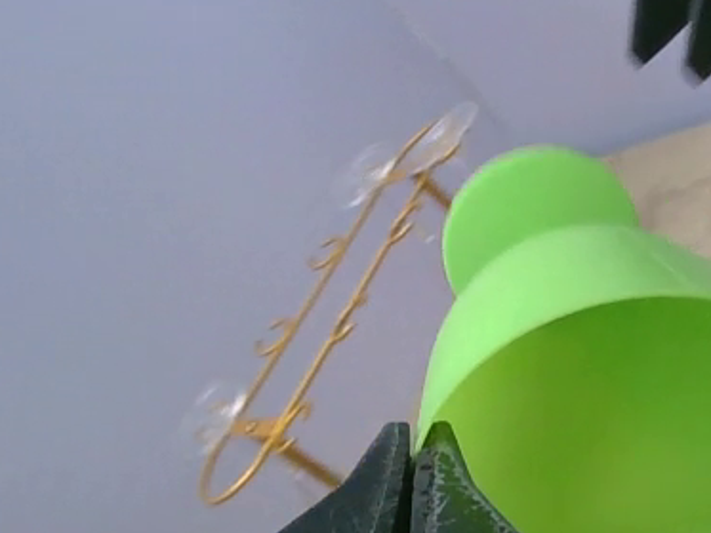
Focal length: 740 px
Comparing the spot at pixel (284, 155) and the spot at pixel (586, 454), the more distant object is the spot at pixel (284, 155).
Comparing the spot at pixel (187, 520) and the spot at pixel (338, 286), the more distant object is the spot at pixel (338, 286).
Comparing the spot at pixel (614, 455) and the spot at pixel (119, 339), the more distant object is the spot at pixel (119, 339).
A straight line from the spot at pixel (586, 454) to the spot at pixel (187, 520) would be 28 in long.
